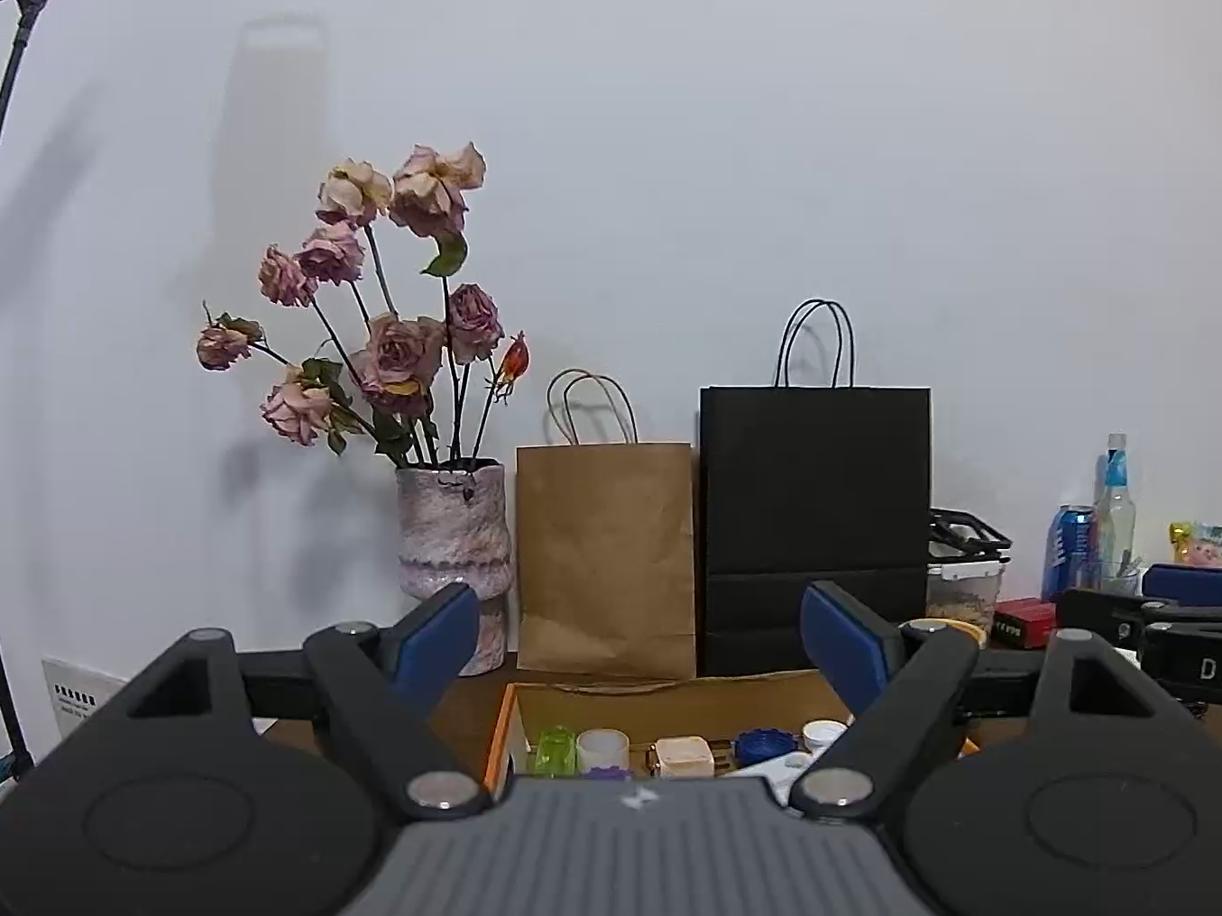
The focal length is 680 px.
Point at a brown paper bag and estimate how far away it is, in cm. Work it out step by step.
Pixel: (602, 516)
Opposite edges: (516, 526), (692, 523)
Apparent size = √((692 − 516)² + (526 − 523)²) = 176 px
True size ≈ 20.8 cm
Depth = focal length × true size ÷ apparent size = 680 × 20.8 ÷ 176 = 80.4 cm
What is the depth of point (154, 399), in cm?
82.1
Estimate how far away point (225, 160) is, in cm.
80.6
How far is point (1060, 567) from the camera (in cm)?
78.7
